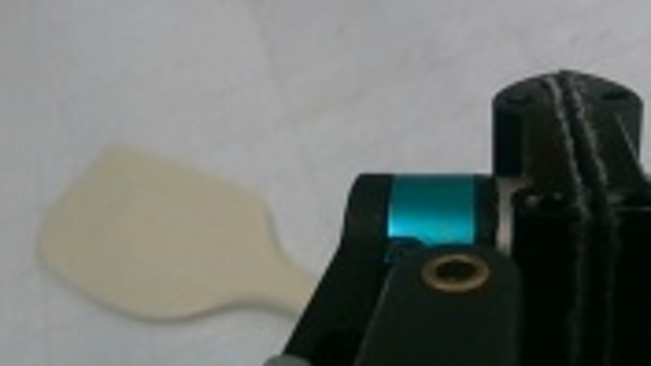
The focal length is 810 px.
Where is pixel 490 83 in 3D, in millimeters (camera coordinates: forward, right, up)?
(226, 47, 29)

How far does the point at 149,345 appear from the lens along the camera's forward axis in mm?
202

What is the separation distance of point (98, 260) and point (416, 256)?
0.164 m

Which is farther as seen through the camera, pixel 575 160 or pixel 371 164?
pixel 371 164

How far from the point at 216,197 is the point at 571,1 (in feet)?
0.397

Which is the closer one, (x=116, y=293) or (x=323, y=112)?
(x=116, y=293)

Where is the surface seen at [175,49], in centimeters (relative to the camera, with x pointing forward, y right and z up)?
(26.7, -4.6, 4.3)

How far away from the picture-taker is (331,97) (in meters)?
0.238

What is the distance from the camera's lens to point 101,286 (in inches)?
8.52

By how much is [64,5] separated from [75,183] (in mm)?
85

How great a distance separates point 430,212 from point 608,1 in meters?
0.180

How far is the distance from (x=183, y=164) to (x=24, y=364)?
62 millimetres

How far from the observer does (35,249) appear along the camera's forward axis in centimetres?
22.9

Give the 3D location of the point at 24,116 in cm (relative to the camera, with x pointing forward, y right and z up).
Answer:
(26.3, -8.9, 2.1)

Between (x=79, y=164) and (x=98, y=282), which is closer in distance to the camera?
(x=98, y=282)

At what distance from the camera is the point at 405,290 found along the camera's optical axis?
0.067m

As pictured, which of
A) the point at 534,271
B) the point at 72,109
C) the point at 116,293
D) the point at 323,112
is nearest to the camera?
the point at 534,271

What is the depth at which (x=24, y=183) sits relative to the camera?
246 millimetres

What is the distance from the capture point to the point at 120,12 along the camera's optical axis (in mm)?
285

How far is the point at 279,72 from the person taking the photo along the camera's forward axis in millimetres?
249

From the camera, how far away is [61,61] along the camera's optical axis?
276mm

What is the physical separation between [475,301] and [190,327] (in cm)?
14.6

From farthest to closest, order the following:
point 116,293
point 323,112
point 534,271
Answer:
1. point 323,112
2. point 116,293
3. point 534,271
